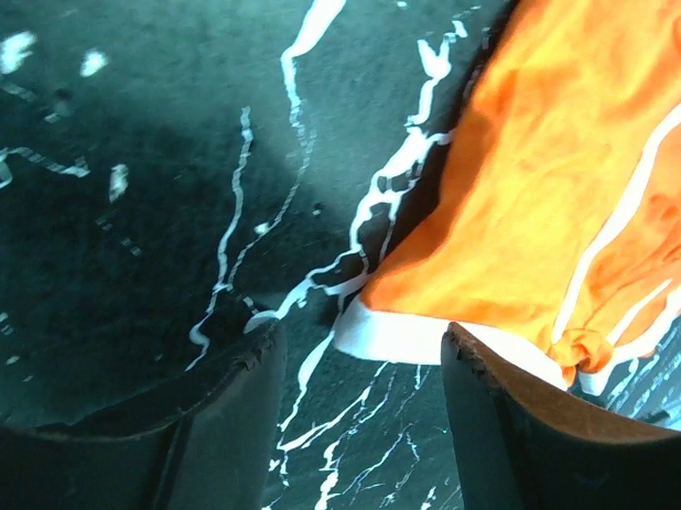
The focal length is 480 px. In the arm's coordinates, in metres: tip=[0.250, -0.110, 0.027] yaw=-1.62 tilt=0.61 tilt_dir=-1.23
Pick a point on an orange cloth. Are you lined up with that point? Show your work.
Orange cloth: pixel (650, 131)
Where the gripper would land if lowered vertically: (338, 300)
Offset right in the image ≈ 0.126 m
Offset up in the image ≈ 0.038 m
Image right, in the arm's axes = (cos(yaw), sin(yaw)) = (cos(-1.62), sin(-1.62)) = (-0.049, -0.999)
Image up, in the arm's axes = (-sin(yaw), cos(yaw)) = (0.999, -0.049)
Move = offset right × image right + offset up × image up = 0.126 × (-0.049, -0.999) + 0.038 × (0.999, -0.049) = (0.032, -0.128) m
New position = tip + move = (0.250, -0.110) + (0.032, -0.128) = (0.282, -0.238) m
Distance to move = √(0.032² + (-0.128)²) = 0.132 m
Lined up (within 0.02 m)? 0.132 ≥ 0.02, so no
